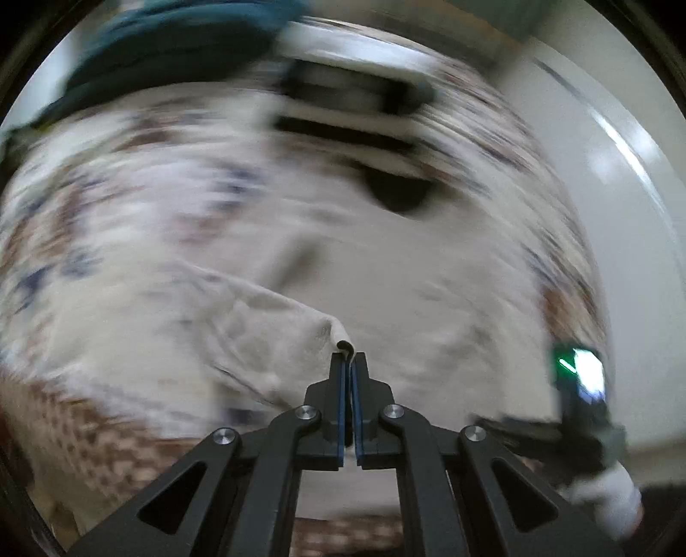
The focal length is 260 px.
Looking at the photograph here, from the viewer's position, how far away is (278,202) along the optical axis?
0.39 meters

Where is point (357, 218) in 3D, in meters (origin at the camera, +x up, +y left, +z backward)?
(0.113, -0.020, -0.407)

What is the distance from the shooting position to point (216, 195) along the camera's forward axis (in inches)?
14.61

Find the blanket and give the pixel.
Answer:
(86, 240)

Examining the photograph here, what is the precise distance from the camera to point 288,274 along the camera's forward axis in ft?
1.16

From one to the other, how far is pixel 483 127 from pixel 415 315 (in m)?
0.72

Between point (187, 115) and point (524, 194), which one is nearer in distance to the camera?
point (187, 115)

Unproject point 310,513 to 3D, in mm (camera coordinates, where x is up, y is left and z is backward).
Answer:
(-256, 40, -219)

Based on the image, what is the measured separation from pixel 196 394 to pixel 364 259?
288 millimetres

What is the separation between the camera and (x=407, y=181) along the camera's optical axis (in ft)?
1.51

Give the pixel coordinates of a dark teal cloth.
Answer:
(172, 47)

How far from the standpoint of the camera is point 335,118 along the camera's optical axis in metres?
0.39

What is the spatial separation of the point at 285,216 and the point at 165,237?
7.70 inches

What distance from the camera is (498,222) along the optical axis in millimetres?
481

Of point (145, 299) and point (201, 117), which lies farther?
point (201, 117)

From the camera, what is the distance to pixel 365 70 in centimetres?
32.1

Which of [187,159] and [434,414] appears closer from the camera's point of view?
[434,414]

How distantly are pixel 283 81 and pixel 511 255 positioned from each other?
1.779 ft

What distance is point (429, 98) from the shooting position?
37.0cm
